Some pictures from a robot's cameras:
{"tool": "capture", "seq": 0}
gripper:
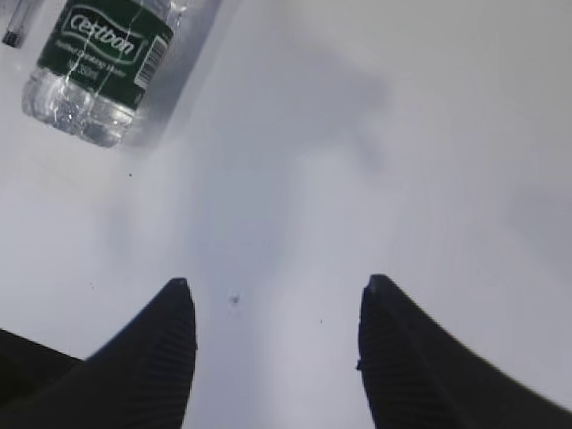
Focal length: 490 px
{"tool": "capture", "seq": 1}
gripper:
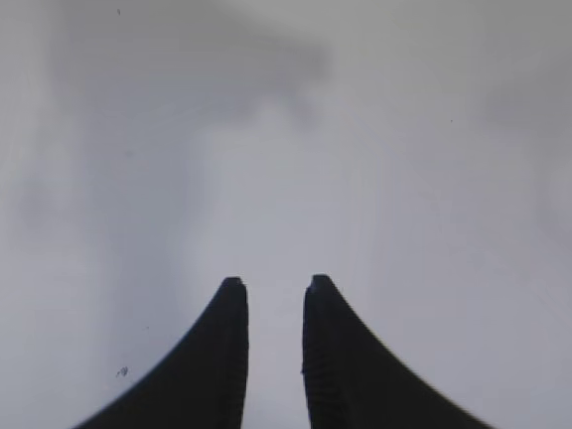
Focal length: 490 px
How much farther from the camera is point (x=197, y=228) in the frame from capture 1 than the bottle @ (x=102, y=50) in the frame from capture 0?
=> 4.7 centimetres
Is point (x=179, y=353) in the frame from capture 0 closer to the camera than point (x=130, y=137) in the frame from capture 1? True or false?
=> true
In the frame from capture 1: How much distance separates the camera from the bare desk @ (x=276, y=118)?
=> approximately 30.4 centimetres
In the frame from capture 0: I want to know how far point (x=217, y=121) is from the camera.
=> approximately 31.7 centimetres
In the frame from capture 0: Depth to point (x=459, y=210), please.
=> approximately 31.8 centimetres
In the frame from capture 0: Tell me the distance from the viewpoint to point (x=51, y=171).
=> approximately 31.9 centimetres
